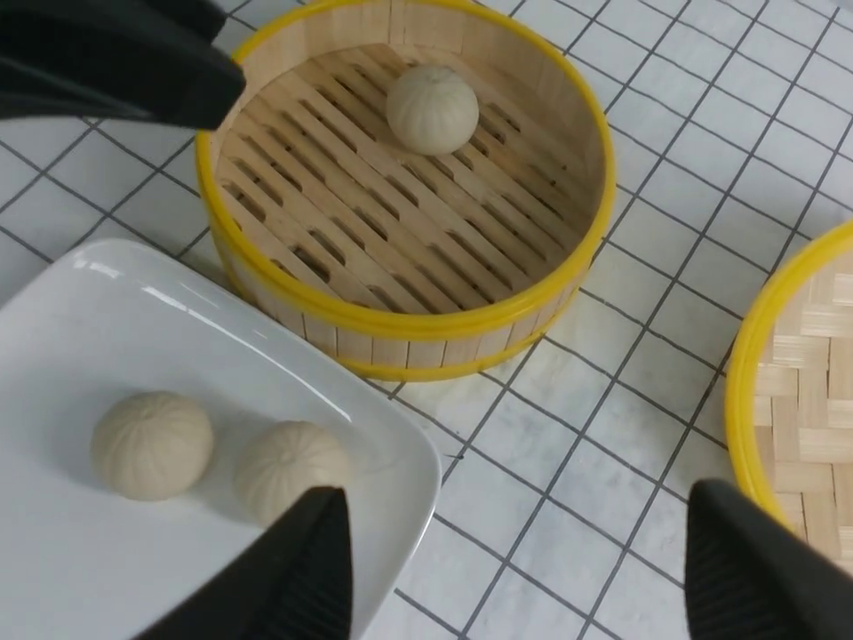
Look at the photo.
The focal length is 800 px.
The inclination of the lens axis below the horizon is 63 degrees.
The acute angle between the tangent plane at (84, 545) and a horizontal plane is 1 degree.
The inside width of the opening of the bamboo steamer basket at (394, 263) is 202 millimetres.
